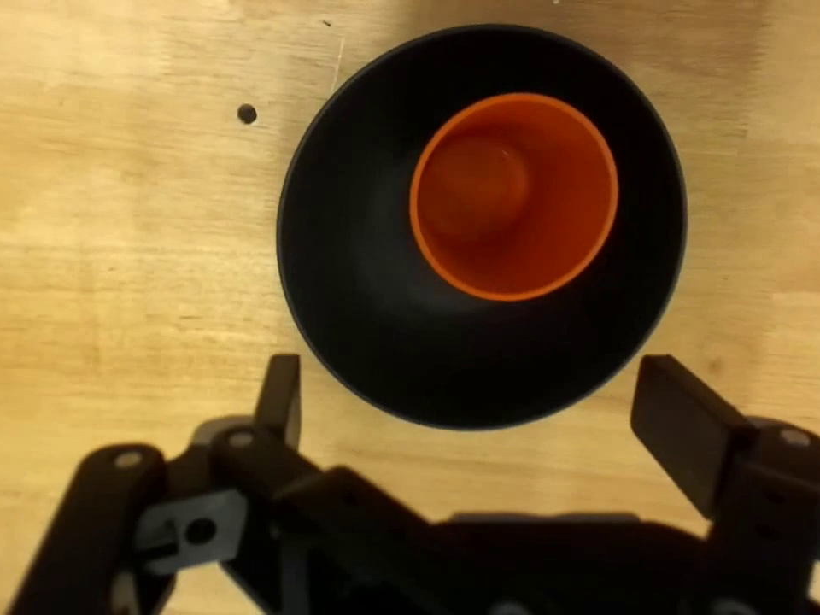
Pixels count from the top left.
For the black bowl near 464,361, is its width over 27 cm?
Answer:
No
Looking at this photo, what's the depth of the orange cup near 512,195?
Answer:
32.1 cm
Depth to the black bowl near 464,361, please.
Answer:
32.0 cm
